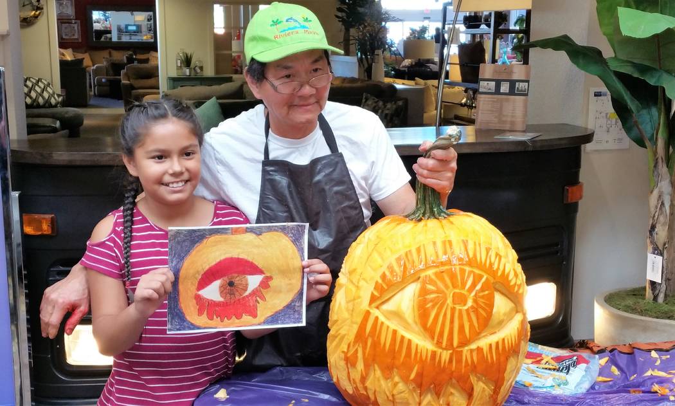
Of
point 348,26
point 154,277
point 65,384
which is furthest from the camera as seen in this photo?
point 348,26

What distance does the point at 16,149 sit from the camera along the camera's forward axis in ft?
7.55

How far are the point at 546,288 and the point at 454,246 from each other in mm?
1936

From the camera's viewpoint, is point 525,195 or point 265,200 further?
point 525,195

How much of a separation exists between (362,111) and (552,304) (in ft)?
5.73

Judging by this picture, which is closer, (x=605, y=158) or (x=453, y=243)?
(x=453, y=243)

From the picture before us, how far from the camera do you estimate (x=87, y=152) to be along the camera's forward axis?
91.0 inches

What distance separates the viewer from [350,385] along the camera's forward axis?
135cm

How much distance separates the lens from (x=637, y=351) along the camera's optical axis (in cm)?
169

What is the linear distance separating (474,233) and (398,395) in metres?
0.33

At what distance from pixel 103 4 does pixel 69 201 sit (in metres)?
16.1

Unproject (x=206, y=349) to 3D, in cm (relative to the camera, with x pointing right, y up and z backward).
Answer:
(-28, -31, -149)

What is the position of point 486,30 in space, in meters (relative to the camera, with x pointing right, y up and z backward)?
(1.56, 1.80, -7.32)

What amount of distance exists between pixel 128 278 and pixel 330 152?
55cm

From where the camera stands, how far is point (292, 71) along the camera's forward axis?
1548 millimetres

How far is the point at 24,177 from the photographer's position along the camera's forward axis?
2.34 meters

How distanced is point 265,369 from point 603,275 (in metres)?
2.46

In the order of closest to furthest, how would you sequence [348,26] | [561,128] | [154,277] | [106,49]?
[154,277] → [561,128] → [348,26] → [106,49]

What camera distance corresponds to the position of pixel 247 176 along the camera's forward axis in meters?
1.64

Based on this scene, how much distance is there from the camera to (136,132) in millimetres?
1423

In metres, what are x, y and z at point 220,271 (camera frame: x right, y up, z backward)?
(-0.22, -0.13, -1.34)

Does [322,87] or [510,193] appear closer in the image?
[322,87]

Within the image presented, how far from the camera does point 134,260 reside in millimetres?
1437
